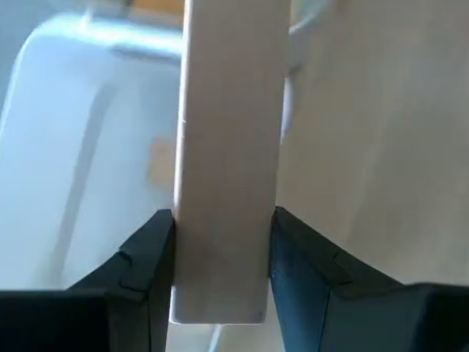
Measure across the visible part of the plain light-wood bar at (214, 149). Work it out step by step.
Actual size ≈ 2.8 cm
Endpoints: (177, 147), (278, 153)
Apparent size = sqrt((278 - 177)^2 + (153 - 147)^2) = 101 px
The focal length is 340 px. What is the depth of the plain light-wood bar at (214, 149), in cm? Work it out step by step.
Distance = focal length * actual size / apparent size = 340 * 2.8 / 101 = 9.4 cm
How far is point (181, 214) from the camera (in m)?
0.096
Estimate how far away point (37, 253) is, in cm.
23.5
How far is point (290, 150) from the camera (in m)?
0.209
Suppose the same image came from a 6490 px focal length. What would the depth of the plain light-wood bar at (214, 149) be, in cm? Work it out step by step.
Distance = focal length * actual size / apparent size = 6490 * 2.8 / 101 = 179.9 cm
